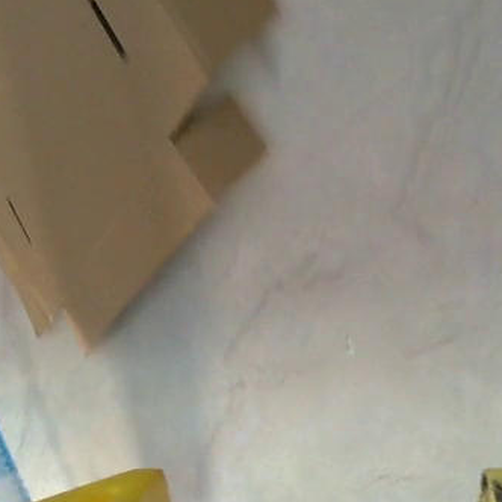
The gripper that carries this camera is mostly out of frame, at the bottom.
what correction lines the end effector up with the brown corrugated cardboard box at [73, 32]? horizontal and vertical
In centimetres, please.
left by 14.3 and up by 4.8
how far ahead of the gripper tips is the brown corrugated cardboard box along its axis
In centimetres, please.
30.4
